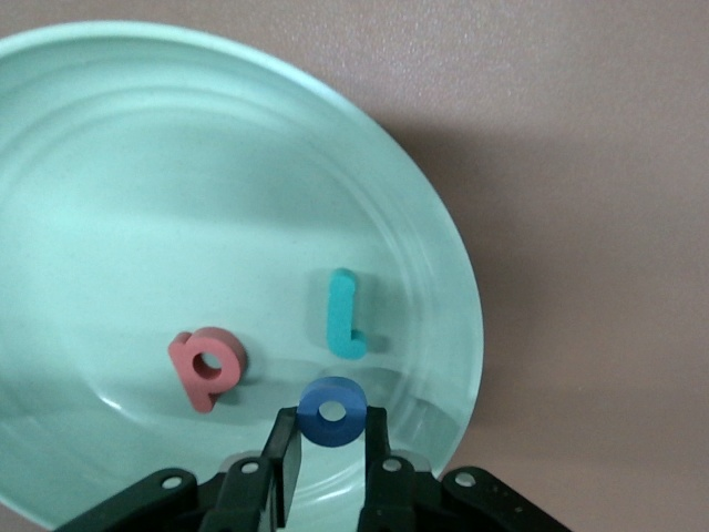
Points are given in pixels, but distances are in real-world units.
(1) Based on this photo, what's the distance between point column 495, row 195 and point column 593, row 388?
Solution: 0.090 m
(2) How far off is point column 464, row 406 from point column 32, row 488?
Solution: 0.167 m
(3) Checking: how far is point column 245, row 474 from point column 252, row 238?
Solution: 0.072 m
